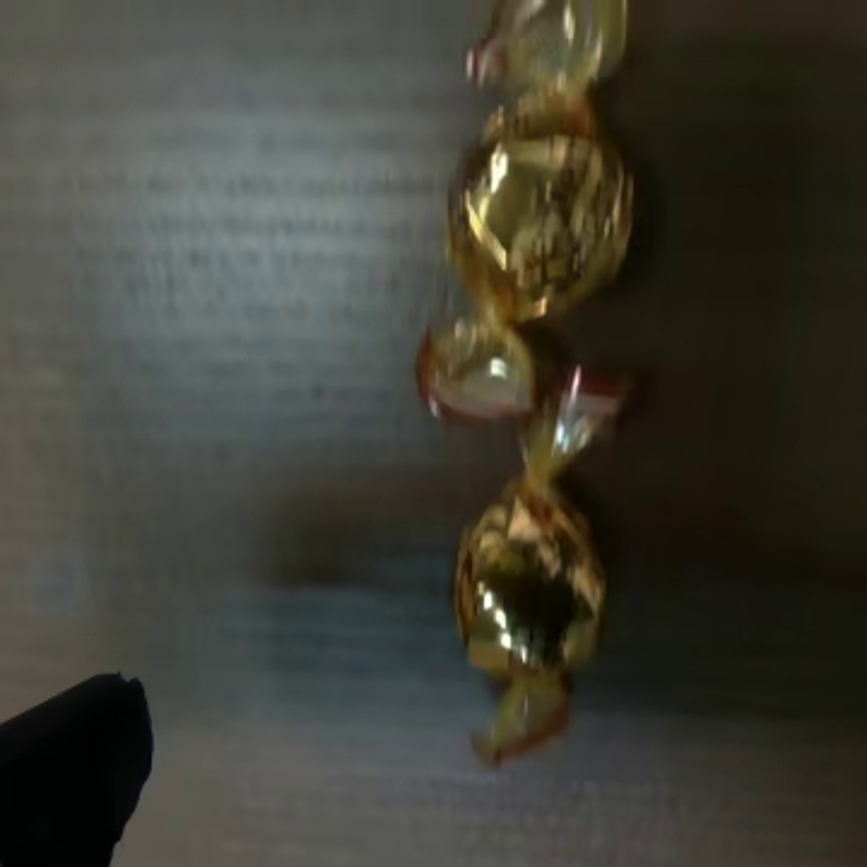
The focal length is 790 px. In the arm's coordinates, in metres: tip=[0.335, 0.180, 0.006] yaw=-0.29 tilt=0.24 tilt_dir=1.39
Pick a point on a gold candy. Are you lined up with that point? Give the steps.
Gold candy: pixel (543, 184)
Where the gripper would land: (530, 655)
Gap right in the image ≈ 0.000 m
Gap up in the image ≈ 0.060 m
Image right, in the arm's axes = (cos(yaw), sin(yaw)) = (cos(-0.29), sin(-0.29)) = (0.958, -0.286)
Image up, in the arm's axes = (-sin(yaw), cos(yaw)) = (0.286, 0.958)
Move = gap right · image right + gap up · image up = 0.000 · (0.958, -0.286) + 0.060 · (0.286, 0.958) = (0.017, 0.057) m
New position = tip + move = (0.335, 0.180) + (0.017, 0.057) = (0.352, 0.237) m
Length of the move = √(0.017² + 0.057²) = 0.059 m
Lined up (within 0.02 m)? 0.059 ≥ 0.02, so no
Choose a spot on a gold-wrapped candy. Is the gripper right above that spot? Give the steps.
Gold-wrapped candy: pixel (526, 564)
Where the gripper would land: (530, 655)
Gap right in the image ≈ -0.001 m
Gap up in the image ≈ 0.012 m
Image right, in the arm's axes = (cos(yaw), sin(yaw)) = (cos(-0.29), sin(-0.29)) = (0.958, -0.286)
Image up, in the arm's axes = (-sin(yaw), cos(yaw)) = (0.286, 0.958)
Move = gap right · image right + gap up · image up = -0.001 · (0.958, -0.286) + 0.012 · (0.286, 0.958) = (0.002, 0.012) m
New position = tip + move = (0.335, 0.180) + (0.002, 0.012) = (0.337, 0.192) m
Length of the move = √(0.002² + 0.012²) = 0.012 m
Lined up (within 0.02 m)? 0.012 < 0.02, so yes
